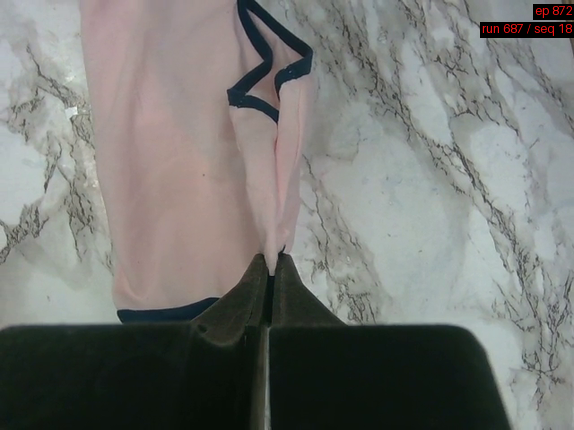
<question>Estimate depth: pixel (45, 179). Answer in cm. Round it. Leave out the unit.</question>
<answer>20</answer>
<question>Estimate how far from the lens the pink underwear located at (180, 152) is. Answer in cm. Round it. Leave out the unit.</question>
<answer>20</answer>
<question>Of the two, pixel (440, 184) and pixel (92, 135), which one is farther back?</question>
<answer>pixel (440, 184)</answer>
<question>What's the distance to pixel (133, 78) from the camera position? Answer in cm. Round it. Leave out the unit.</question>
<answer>20</answer>
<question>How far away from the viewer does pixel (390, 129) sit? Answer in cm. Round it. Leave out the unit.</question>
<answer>23</answer>
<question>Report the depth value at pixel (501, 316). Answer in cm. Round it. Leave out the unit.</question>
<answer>24</answer>
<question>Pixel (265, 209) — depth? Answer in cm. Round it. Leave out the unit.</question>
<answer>14</answer>
